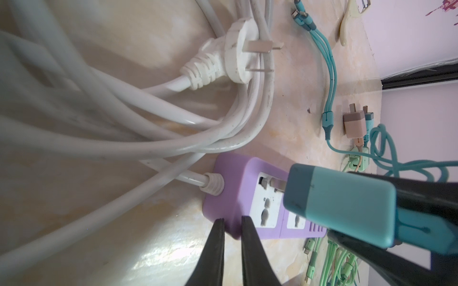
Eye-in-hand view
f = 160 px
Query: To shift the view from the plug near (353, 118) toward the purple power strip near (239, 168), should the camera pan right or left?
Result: left
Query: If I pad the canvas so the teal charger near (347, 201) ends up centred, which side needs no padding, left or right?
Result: left
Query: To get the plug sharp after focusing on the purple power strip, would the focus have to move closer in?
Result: no
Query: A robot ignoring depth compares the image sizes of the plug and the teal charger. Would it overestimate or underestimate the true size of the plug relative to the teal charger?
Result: underestimate
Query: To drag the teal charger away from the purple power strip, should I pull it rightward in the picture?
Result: yes
